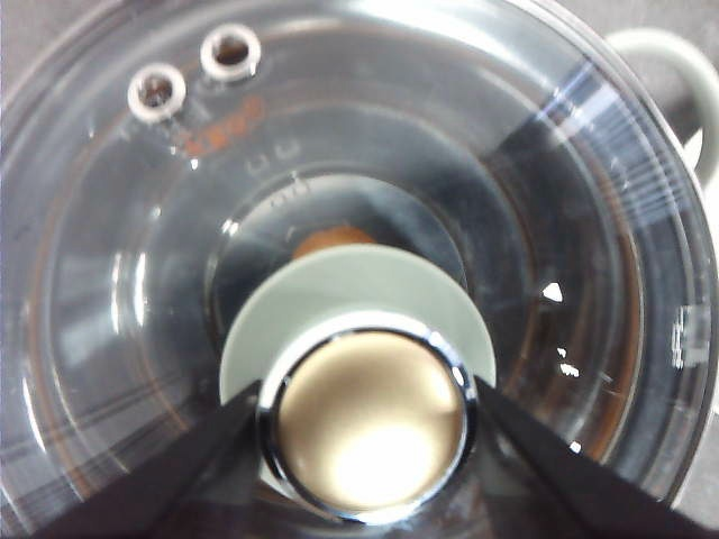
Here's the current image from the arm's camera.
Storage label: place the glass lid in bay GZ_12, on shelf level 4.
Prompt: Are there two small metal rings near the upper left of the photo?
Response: Yes, two small metal rings are visible there.

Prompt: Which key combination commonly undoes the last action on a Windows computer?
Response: Ctrl + Z

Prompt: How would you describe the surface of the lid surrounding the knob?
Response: It is smooth, glossy and transparent, with bright reflections and concentric rings.

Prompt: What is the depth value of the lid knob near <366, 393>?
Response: It's roughly 4.1 in from the lens.

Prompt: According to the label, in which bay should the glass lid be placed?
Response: Bay GZ_12

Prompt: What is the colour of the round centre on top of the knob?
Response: Gold

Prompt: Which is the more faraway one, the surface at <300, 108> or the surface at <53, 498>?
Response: The farther one is the surface at <300, 108>.

